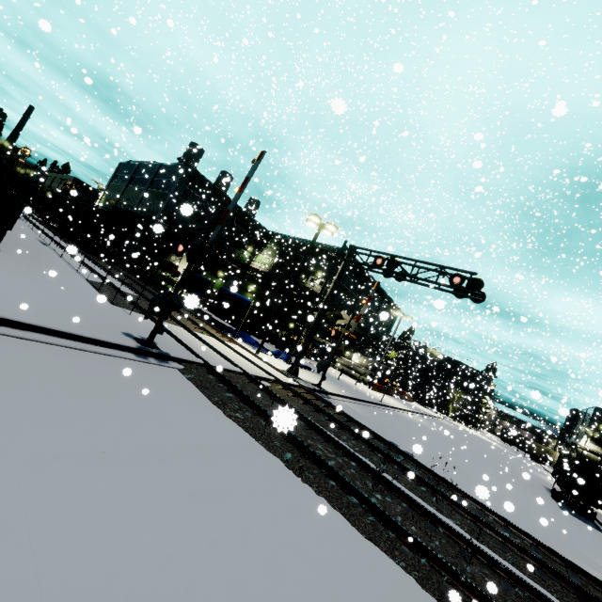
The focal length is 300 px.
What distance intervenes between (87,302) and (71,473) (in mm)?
9655

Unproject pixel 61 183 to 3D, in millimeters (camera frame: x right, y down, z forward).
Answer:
(-58157, -28450, 73125)

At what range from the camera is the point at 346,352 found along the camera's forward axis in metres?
48.2

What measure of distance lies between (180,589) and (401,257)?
1591cm

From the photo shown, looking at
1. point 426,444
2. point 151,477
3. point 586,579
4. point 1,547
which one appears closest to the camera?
point 1,547

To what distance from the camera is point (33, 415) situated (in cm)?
456

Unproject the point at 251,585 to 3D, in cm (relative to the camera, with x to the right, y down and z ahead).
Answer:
(-58, 335, 354)

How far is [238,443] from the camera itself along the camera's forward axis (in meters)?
6.89

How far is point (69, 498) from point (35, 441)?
3.76 ft

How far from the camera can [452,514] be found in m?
8.89

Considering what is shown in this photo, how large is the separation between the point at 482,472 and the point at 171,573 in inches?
856

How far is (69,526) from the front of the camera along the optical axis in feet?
10.4

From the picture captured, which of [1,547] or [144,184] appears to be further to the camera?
[144,184]

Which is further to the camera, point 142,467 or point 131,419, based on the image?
point 131,419

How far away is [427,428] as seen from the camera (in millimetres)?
28031

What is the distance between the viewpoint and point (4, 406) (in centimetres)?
443

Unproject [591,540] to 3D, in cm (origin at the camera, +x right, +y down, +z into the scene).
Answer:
(1452, 1198, 1506)

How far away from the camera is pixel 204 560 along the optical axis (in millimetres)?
3574

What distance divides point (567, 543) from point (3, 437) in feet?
62.0

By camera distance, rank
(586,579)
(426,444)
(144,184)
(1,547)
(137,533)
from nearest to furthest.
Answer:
(1,547)
(137,533)
(586,579)
(426,444)
(144,184)

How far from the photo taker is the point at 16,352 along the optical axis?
6086mm

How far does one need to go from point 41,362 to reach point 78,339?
1.82 metres

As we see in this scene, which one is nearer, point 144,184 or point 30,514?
point 30,514
